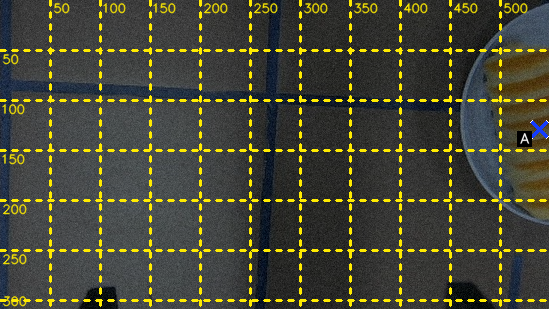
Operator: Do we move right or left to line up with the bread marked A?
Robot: Right
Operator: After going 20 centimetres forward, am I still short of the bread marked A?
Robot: Yep
